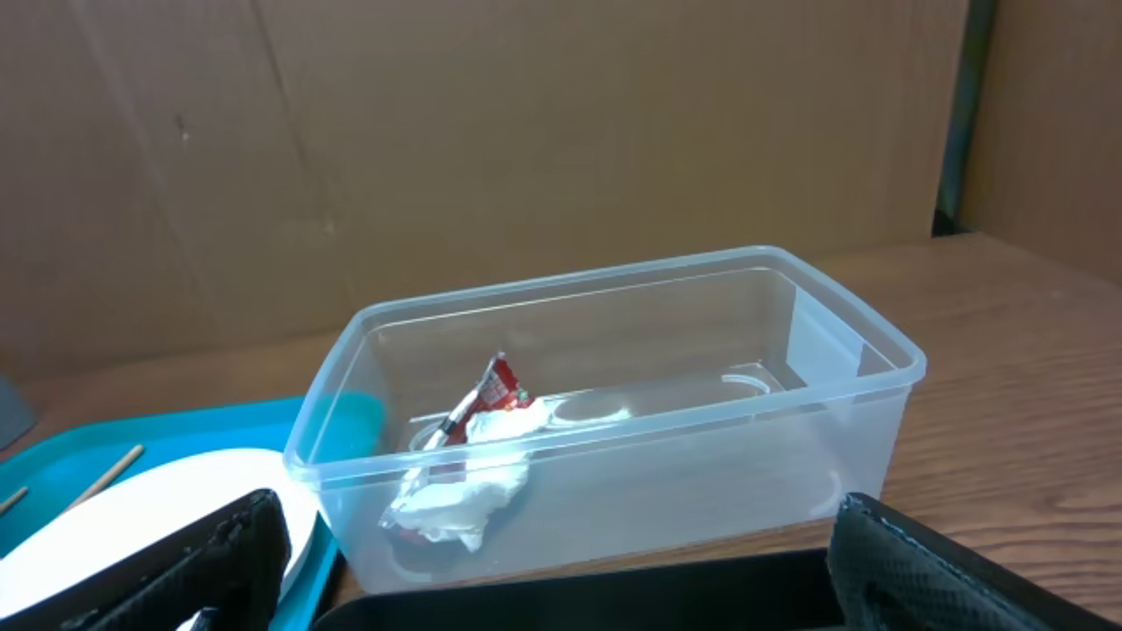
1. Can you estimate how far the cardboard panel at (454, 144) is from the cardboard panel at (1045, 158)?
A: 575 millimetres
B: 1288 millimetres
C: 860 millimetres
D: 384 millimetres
A
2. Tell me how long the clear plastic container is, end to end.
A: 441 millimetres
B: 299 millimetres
B
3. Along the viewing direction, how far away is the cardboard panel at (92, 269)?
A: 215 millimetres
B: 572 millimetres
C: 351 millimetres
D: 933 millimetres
B
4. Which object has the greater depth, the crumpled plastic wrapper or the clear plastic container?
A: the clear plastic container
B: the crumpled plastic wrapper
A
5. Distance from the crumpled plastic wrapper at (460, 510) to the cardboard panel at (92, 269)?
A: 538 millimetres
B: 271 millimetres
A
